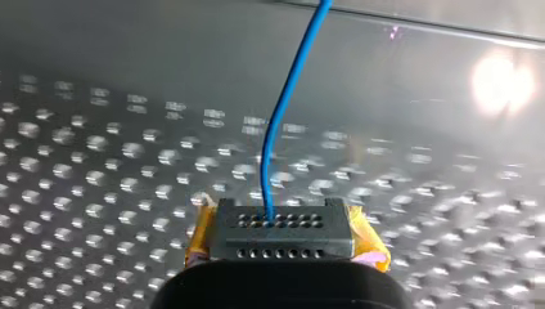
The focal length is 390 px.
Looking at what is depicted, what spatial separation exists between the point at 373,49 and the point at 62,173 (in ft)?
0.569

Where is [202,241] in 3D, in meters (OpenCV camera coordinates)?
(-0.021, 0.022, 0.113)

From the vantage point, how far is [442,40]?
0.530 ft

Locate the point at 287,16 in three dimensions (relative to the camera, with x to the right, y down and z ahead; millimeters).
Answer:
(6, -65, 168)

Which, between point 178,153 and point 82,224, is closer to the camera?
point 178,153

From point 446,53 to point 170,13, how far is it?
122 millimetres

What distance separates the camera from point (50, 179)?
0.216 metres

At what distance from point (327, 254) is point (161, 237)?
13.5cm

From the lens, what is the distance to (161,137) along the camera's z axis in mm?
197

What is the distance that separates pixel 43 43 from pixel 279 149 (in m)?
0.127

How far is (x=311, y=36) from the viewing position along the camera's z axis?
0.167 meters

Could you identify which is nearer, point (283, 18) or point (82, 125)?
point (283, 18)

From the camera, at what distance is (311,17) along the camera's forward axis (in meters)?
0.167

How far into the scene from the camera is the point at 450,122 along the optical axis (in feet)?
0.563

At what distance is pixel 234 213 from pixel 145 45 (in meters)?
0.107

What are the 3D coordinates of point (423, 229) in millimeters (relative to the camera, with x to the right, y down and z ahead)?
(73, 31, 190)

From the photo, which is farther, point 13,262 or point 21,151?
point 13,262

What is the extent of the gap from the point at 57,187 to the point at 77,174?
0.054 feet

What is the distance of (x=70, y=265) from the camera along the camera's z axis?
0.765 feet

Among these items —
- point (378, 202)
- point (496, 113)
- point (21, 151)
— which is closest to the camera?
point (496, 113)

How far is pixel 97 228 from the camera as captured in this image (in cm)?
22.1

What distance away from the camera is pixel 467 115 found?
170 millimetres

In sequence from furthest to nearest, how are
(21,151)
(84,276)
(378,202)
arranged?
(84,276), (21,151), (378,202)
